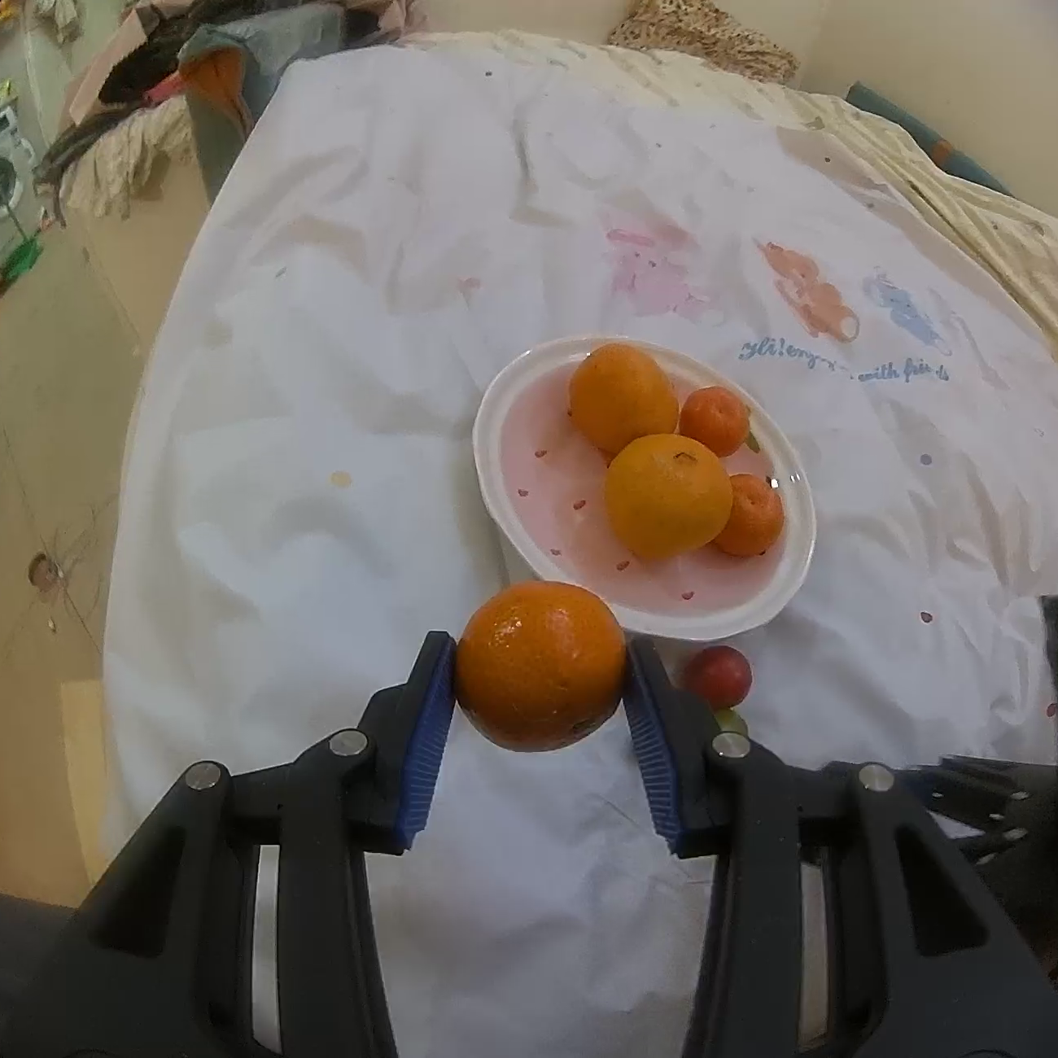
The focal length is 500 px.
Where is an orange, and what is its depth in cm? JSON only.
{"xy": [539, 666], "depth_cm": 10.2}
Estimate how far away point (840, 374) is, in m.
0.343
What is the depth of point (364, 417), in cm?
25.0
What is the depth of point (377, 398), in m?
0.256
